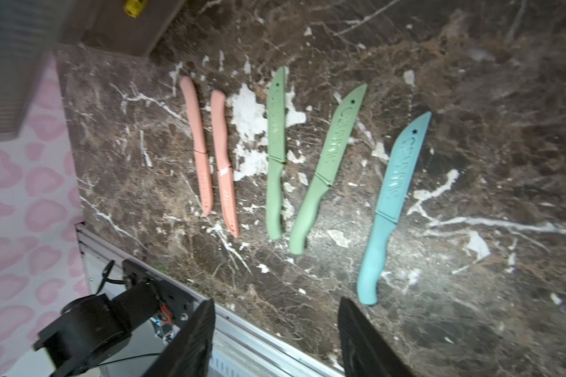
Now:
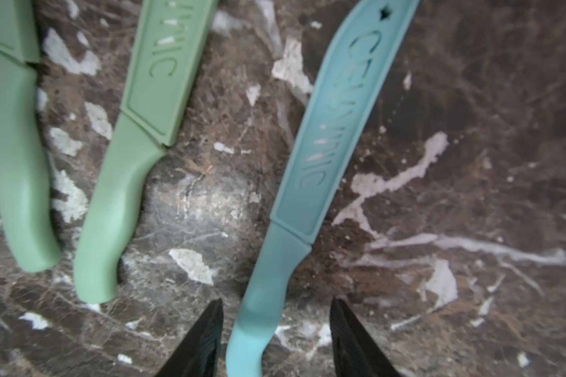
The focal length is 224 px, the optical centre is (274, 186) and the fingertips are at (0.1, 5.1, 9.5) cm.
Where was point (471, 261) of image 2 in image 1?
[491, 231]
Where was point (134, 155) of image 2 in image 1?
[318, 190]
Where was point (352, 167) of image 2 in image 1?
[412, 187]
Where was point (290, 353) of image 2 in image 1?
[392, 289]
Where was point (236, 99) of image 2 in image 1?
[357, 165]
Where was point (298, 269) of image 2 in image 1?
[391, 238]
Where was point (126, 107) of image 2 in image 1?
[316, 173]
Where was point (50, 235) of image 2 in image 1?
[279, 225]
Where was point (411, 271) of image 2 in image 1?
[456, 238]
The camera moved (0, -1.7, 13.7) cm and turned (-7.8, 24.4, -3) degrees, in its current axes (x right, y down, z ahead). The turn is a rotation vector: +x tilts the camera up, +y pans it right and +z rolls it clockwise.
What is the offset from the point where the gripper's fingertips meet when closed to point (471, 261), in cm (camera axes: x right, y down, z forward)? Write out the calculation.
Match in image 1: (491, 231)
Lens distortion: small
With the camera's turn undone = (491, 231) rotated by (7.8, -24.4, 3) degrees = (351, 199)
Parallax in x = 351 − 471 = -120 px
Pixels from centre = 351 − 274 = 77 px
Depth = (focal length × move right − pixels from centre × move ahead) ÷ parallax = (224 × 0 − 77 × 13.7) ÷ (-120) = (0 − 1054.9) ÷ (-120) = -1054.9 ÷ (-120) = 8.8 cm
Right of the camera ≈ 7.7 cm
Down from the camera ≈ 2.7 cm
Offset = (right, down, depth) − fingertips = (7.7, 2.7, 8.8) − (0.1, 5.1, 9.5) = (7.6, -2.4, -0.7) cm
Is that point where the fingertips would close? no
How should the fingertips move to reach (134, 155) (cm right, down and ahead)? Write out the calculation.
Match in image 1: (318, 190)
Lens distortion: small
With the camera's turn undone = (318, 190) rotated by (7.8, -24.4, 3) degrees = (222, 159)
Parallax in x = 222 − 134 = 88 px
Pixels from centre = 222 − 274 = -52 px
Depth = (focal length × move right − pixels from centre × move ahead) ÷ parallax = (224 × 0 − (-52) × 13.7) ÷ 88 = (0 − (-712.4)) ÷ 88 = 712.4 ÷ 88 = 8.1 cm
Right of the camera = (x − centre x) × depth ÷ focal length = (134 − 274) × 8.1 ÷ 224 = -5.1 cm
Down from the camera = (y − centre y) × depth ÷ focal length = (155 − 186) × 8.1 ÷ 224 = -1.1 cm
Offset = (right, down, depth) − fingertips = (-5.1, -1.1, 8.1) − (0.1, 5.1, 9.5) = (-5.2, -6.2, -1.4) cm
Is that point where the fingertips would close? no
